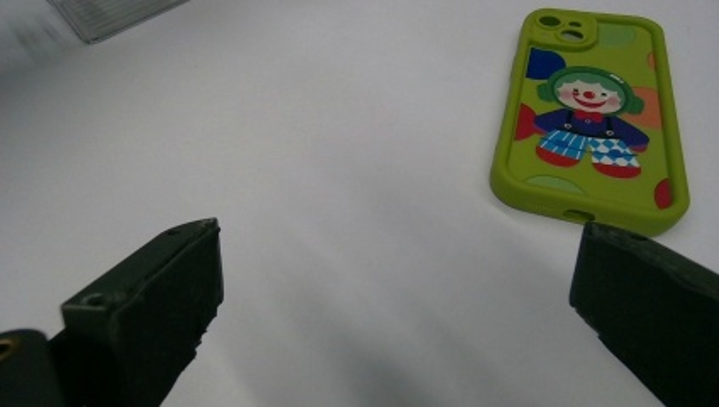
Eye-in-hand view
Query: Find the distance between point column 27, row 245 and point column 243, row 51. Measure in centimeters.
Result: 16.8 cm
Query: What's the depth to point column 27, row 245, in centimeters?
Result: 17.8 cm
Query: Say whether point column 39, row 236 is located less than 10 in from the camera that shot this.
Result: Yes
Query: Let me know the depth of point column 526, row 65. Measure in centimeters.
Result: 20.2 cm
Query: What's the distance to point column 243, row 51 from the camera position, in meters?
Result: 0.256 m
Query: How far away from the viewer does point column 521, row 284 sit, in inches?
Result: 5.6 in
